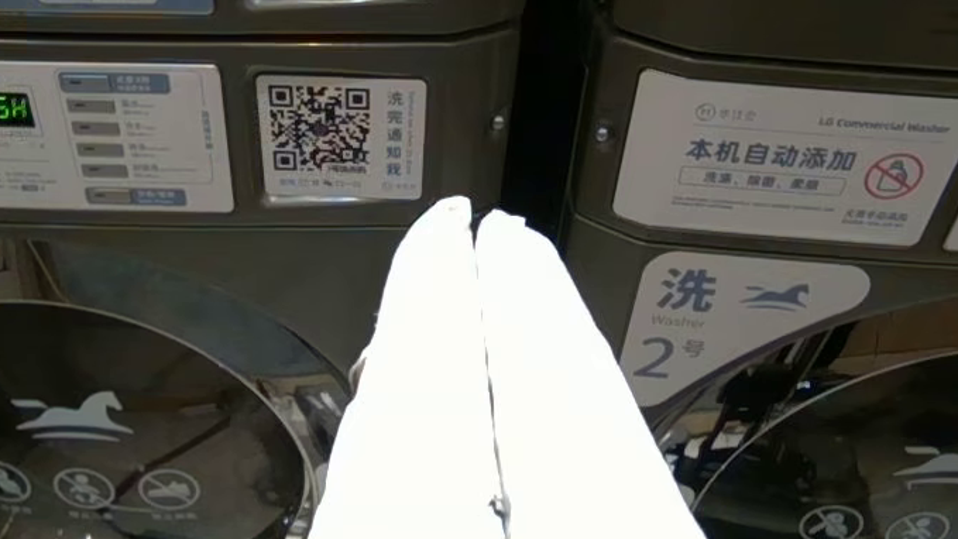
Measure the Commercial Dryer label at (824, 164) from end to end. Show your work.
Actual span ≈ 19.4 cm
Edge pixels: (626, 145), (949, 176)
Span in pixels = √((949 − 626)² + (176 − 145)²) = 324 px
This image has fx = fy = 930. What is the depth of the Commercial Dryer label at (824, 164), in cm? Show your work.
Depth = focal length × actual span / span in pixels = 930 × 19.4 / 324 = 55.7 cm
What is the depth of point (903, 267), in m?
0.600
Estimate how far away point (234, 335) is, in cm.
69.2
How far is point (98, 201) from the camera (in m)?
0.598
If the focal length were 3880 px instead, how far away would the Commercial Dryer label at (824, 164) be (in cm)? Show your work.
Depth = focal length × actual span / span in pixels = 3880 × 19.4 / 324 = 232.3 cm
